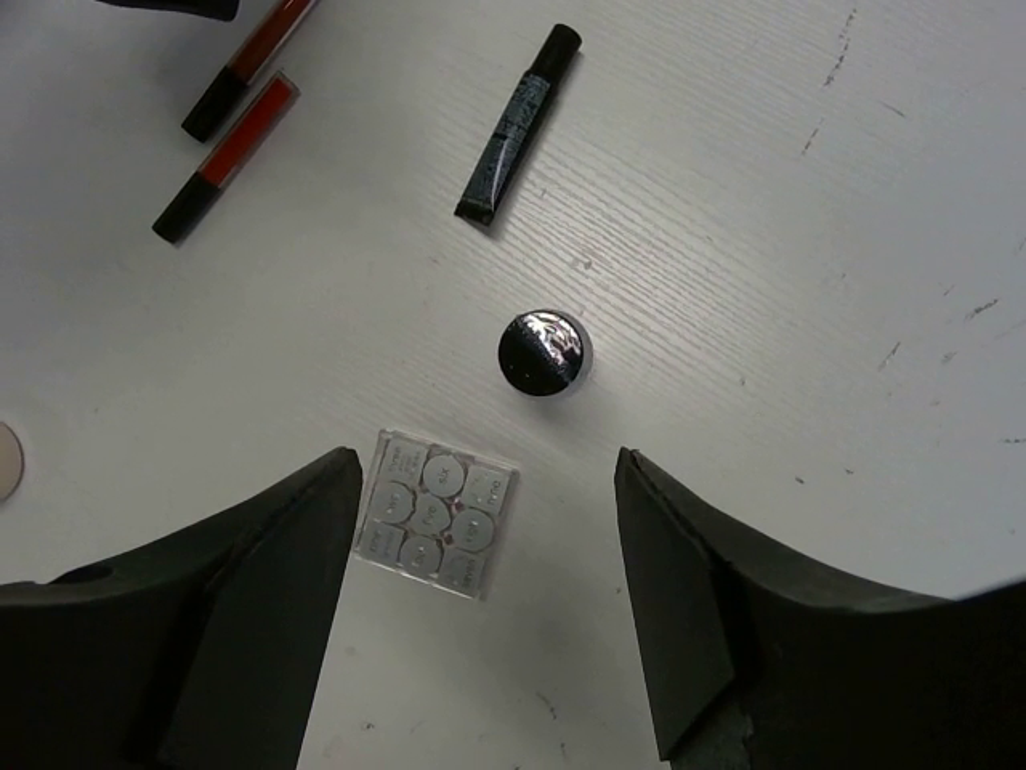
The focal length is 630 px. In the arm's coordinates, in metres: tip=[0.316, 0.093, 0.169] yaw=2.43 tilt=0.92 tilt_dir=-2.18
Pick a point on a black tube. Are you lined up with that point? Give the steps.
Black tube: pixel (533, 97)
Spot straight below the gripper: (544, 437)
Gap right in the picture ≈ -0.005 m
Gap up in the picture ≈ 0.157 m
Picture right, in the arm's axes = (cos(yaw), sin(yaw)) = (cos(2.43), sin(2.43)) = (-0.757, 0.653)
Picture up, in the arm's axes = (-sin(yaw), cos(yaw)) = (-0.653, -0.757)
Move = gap right · picture right + gap up · picture up = -0.005 · (-0.757, 0.653) + 0.157 · (-0.653, -0.757) = (-0.099, -0.122) m
Goal = tip + move = (0.316, 0.093) + (-0.099, -0.122) = (0.217, -0.029) m
Length of the move = √((-0.099)² + (-0.122)²) = 0.157 m
Lined up (within 0.02 m)? 0.157 ≥ 0.02, so no
